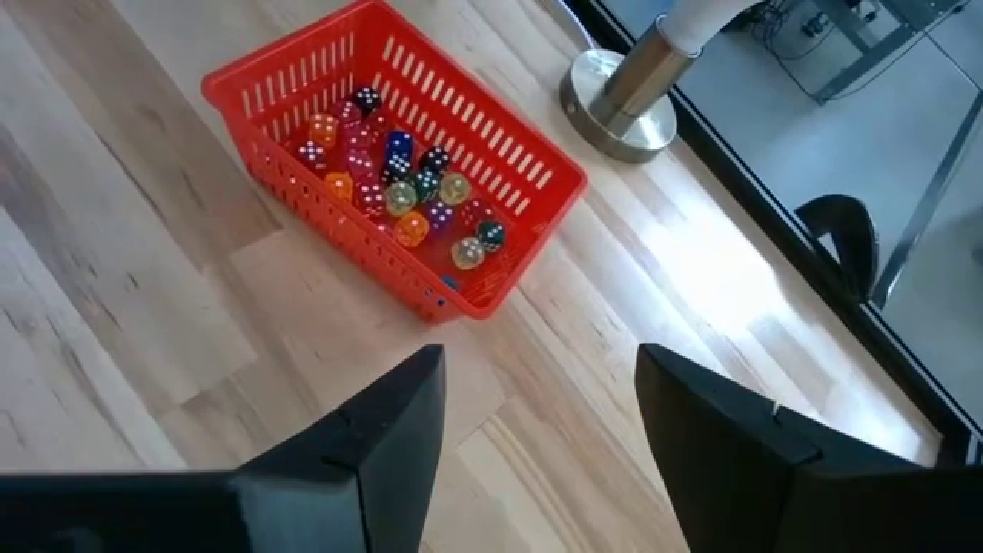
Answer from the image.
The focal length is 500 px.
(1) Measuring in pixels up from the bottom edge of the photo, is the dice at <366, 99> at a greater height than the orange die at <410, 229>?
Solution: yes
(2) Would the orange die at <410, 229> survive a crop that discards everything to the right of the gripper?
Solution: yes
